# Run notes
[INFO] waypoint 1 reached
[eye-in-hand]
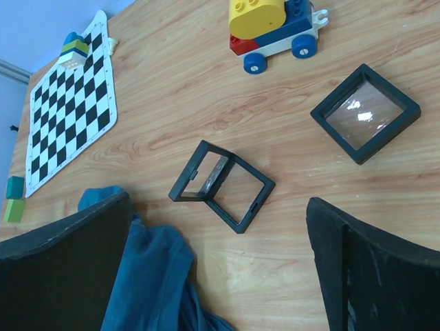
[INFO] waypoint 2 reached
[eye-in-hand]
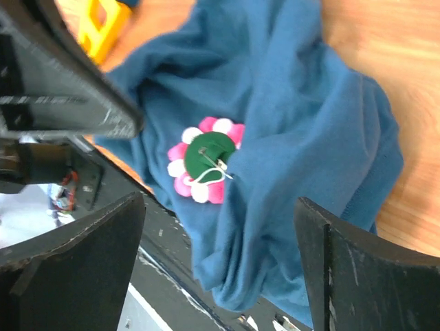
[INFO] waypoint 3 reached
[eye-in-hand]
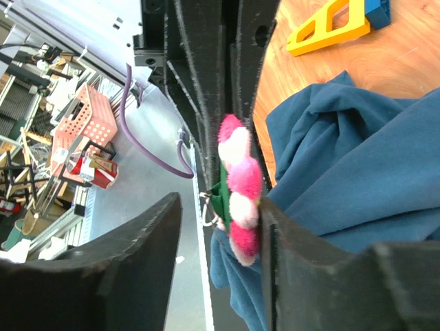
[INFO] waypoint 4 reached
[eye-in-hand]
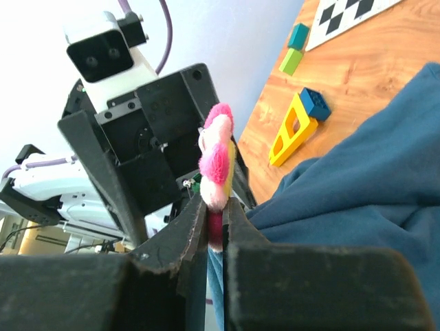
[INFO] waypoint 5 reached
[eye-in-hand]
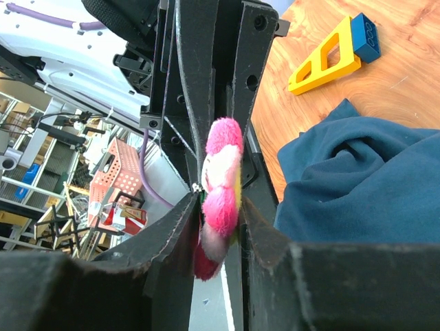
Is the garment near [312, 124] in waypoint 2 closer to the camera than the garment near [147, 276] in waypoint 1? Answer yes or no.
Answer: yes
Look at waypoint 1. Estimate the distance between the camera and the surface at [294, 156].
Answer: 31.8 cm
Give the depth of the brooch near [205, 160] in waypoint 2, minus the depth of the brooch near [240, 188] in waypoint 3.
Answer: 9.4 cm
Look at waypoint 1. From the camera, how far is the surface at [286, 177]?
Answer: 31.8 cm
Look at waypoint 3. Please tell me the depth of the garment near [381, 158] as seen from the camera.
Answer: 16.2 cm
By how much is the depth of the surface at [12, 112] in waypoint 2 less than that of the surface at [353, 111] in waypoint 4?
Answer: 22.2 cm
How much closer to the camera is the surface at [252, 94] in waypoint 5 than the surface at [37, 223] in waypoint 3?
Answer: 243.3 cm
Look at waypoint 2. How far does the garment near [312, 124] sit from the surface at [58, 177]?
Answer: 42.0 cm
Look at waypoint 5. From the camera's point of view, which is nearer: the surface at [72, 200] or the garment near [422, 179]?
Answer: the garment near [422, 179]
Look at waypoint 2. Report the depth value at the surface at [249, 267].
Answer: 18.8 cm
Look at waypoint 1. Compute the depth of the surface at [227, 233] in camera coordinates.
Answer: 34.5 cm
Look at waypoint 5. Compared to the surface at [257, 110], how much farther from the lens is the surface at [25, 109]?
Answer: 384.4 cm
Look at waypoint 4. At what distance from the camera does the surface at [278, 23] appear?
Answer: 75.4 cm
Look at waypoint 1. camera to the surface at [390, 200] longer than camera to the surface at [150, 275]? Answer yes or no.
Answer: no
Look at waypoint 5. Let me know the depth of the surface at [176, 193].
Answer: 69.1 cm
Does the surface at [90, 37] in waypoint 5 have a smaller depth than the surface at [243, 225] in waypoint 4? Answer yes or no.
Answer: no
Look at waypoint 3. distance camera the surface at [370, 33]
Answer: 37.8 cm
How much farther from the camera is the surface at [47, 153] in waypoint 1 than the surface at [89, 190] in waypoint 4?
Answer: 20.5 cm
